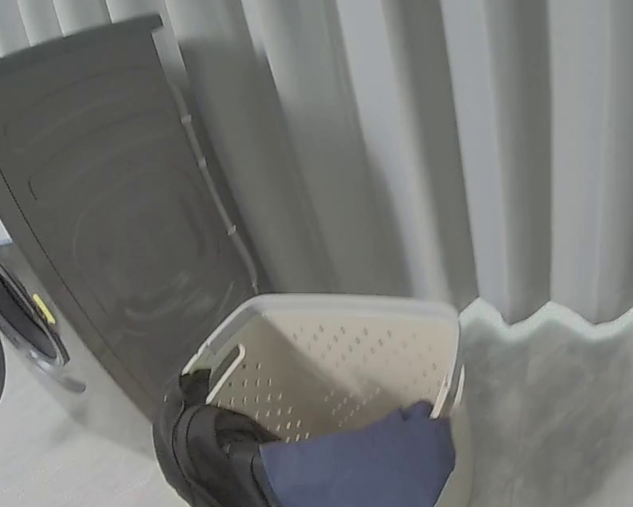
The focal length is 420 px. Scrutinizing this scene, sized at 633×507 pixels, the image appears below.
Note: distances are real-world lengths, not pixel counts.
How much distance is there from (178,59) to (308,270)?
58.8 cm

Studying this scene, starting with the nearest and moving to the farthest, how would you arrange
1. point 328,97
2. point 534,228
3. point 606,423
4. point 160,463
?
point 160,463, point 606,423, point 534,228, point 328,97

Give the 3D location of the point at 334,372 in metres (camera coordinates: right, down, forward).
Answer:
(0.026, 0.207, 0.723)

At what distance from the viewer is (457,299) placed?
0.957 m

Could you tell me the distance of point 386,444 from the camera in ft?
1.162

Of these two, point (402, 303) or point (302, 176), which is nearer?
point (402, 303)

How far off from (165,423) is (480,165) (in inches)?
26.79

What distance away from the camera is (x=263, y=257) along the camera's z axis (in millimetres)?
1080

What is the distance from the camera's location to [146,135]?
0.770m

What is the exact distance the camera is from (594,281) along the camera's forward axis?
2.414 ft

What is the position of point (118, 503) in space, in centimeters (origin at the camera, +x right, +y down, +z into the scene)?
(-50.5, 55.4, 88.8)

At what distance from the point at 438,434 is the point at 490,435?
444 mm

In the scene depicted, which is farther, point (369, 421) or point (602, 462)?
point (369, 421)

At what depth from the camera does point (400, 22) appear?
2.220ft

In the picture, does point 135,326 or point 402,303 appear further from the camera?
point 135,326

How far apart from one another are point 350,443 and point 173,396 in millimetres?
252

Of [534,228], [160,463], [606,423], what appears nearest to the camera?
[160,463]

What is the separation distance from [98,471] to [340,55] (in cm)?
114.0

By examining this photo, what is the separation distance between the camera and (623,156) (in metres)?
0.595

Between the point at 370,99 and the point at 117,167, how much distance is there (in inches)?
19.15

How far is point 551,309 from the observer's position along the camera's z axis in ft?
2.846

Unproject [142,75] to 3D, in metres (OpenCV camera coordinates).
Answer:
(-0.329, -0.319, 0.755)

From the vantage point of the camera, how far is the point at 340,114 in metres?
0.883
